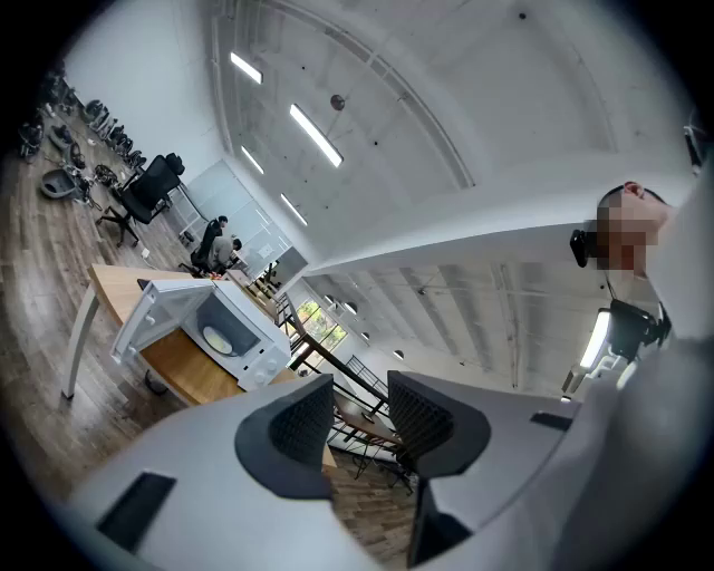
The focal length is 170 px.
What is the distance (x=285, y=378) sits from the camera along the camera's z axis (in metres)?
0.96

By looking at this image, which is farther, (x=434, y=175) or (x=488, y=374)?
(x=488, y=374)

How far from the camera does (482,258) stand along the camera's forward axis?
90.3 centimetres

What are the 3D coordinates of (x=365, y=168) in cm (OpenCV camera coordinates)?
(11.0, -218.1, 270.9)

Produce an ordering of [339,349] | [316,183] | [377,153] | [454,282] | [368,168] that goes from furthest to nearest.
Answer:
1. [339,349]
2. [316,183]
3. [454,282]
4. [368,168]
5. [377,153]

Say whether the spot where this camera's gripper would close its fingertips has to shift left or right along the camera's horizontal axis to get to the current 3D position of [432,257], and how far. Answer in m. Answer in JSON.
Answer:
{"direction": "right", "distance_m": 0.559}

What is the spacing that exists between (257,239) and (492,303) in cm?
631.8

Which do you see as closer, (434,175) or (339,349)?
(434,175)

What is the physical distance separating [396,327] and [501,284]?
4416 millimetres

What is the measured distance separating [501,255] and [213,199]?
6.52 meters

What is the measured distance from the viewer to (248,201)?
4.42 metres

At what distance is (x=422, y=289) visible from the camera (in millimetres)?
3155

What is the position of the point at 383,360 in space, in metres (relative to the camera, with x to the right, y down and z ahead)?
(0.926, 2.838, 6.210)

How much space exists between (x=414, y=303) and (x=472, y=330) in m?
1.69

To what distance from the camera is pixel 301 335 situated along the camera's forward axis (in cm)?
158.2

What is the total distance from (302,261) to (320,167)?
9.670 ft

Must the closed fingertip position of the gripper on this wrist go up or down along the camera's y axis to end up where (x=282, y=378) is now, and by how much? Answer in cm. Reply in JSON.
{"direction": "down", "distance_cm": 51.9}

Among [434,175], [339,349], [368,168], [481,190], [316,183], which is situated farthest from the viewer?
[339,349]

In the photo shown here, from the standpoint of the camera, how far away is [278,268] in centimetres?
501.9

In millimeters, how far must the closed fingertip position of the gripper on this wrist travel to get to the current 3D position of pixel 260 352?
672

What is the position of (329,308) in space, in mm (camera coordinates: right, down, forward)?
(-992, 688, 5558)

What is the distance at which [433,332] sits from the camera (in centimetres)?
486.7

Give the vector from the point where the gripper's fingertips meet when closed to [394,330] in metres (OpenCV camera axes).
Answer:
(1.330, 1.587, 6.150)

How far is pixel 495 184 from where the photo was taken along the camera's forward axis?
1.29 meters

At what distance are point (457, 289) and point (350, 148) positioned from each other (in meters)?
3.35

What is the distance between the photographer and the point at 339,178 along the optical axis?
333.4 cm

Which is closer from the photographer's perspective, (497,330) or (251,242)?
(497,330)
